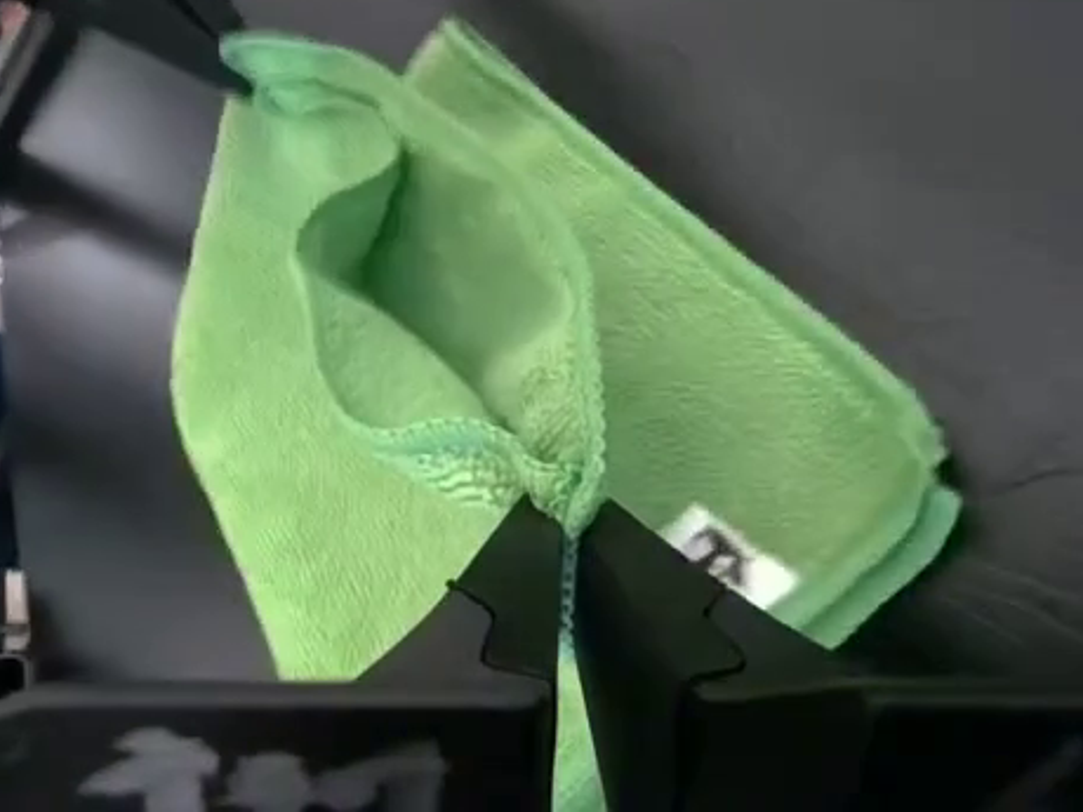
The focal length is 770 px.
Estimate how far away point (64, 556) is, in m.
0.343
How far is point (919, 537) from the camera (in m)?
0.131
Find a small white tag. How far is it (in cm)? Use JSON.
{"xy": [709, 542], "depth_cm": 15.0}
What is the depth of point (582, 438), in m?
0.113
